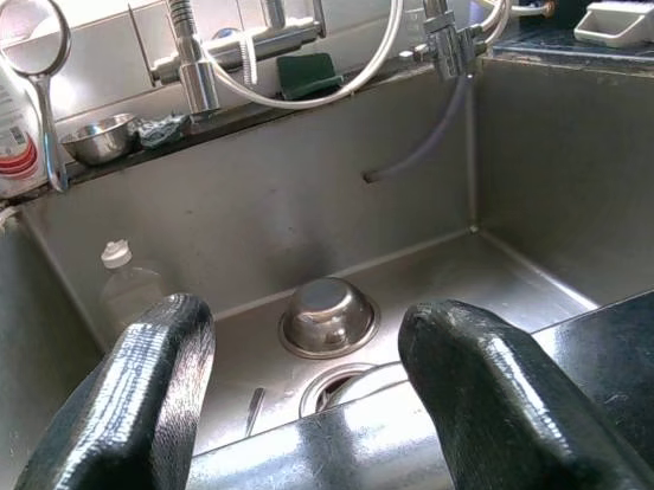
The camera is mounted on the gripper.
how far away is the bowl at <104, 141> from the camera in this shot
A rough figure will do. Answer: 494 mm or so.
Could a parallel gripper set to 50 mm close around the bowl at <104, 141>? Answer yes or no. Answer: No.
